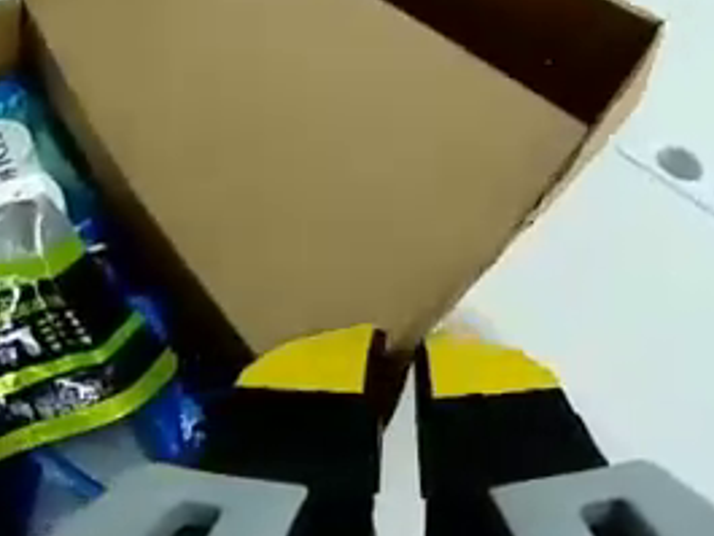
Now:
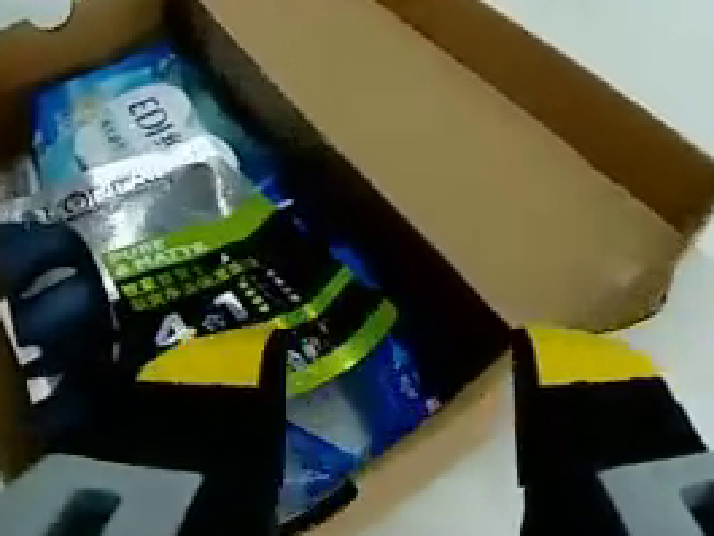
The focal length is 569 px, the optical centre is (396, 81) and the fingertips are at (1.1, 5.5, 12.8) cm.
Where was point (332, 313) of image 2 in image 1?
[118, 359]
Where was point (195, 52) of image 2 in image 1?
[40, 89]
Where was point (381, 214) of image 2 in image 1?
[173, 267]
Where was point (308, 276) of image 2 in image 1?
[103, 319]
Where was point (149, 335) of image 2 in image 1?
out of view
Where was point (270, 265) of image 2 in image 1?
[71, 305]
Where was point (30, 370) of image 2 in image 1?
out of view
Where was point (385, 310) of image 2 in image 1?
[167, 360]
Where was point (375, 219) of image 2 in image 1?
[168, 271]
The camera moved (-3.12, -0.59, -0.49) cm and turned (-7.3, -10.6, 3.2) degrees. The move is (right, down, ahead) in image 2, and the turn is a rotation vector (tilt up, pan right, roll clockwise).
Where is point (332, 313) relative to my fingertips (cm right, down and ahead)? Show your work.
Same point in image 1: (118, 359)
Lens distortion: too large to triangulate
Estimated depth ~ 17.4 cm
Right of the camera ~ -2.1 cm
Down from the camera ~ 7.6 cm
Offset = (right, down, depth) - fingertips = (-2.1, 7.6, 17.4) - (1.1, 5.5, 12.8) = (-3.2, 2.1, 4.6) cm
Between the fingers? no
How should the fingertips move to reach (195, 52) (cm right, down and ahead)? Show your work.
Same point in image 1: (40, 89)
Lens distortion: too large to triangulate
Estimated depth ~ 32.0 cm
Right of the camera ~ -11.8 cm
Down from the camera ~ -1.7 cm
Offset = (right, down, depth) - fingertips = (-11.8, -1.7, 32.0) - (1.1, 5.5, 12.8) = (-12.9, -7.2, 19.2) cm
Between the fingers? no
